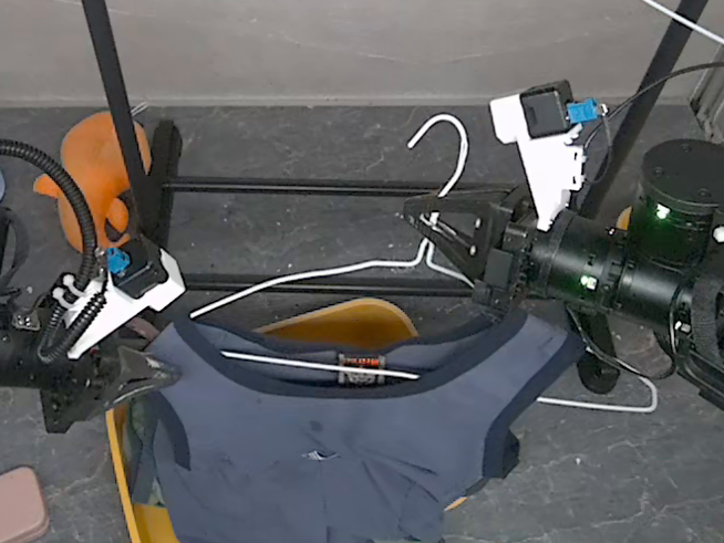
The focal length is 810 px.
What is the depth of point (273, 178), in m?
1.149
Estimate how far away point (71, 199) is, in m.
0.516
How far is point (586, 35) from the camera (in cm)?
118.2
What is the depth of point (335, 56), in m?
1.192
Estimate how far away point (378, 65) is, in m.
1.214
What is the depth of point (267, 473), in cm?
75.0
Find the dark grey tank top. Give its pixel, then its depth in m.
(267, 459), 0.750 m
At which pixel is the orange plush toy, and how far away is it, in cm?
(91, 144), 107.4 cm
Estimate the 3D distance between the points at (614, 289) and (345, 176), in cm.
64.8
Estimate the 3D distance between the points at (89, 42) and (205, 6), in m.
0.355
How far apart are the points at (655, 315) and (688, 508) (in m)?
0.492
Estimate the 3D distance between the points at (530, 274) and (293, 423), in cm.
26.1
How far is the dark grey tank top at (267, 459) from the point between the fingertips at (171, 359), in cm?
17.1
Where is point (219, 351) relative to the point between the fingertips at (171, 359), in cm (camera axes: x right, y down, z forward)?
3.8, -0.5, 1.2
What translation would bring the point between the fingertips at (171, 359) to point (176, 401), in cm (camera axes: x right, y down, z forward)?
0.1, 4.0, 2.3
